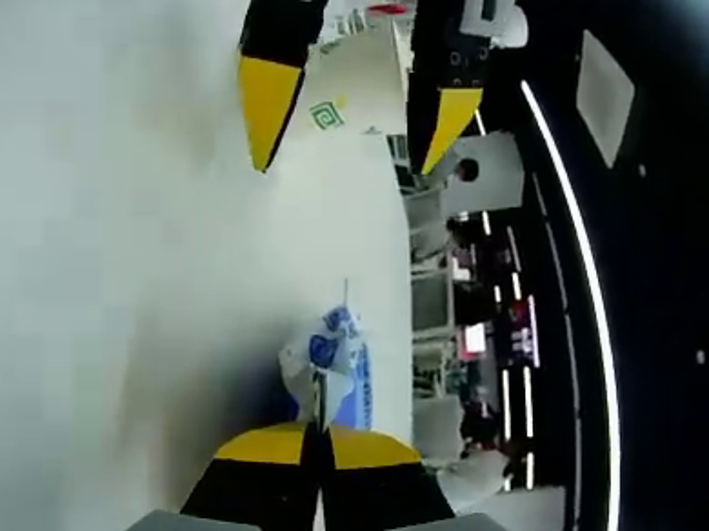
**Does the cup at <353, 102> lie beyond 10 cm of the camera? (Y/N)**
Y.

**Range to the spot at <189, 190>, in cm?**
14.1 cm, roughly.

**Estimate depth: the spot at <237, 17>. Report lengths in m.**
0.181 m from the camera.

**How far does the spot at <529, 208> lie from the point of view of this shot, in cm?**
Approximately 492.5 cm.

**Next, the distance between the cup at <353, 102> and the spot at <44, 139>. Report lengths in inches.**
Around 6.3 in.

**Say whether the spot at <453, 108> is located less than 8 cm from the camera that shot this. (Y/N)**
N.

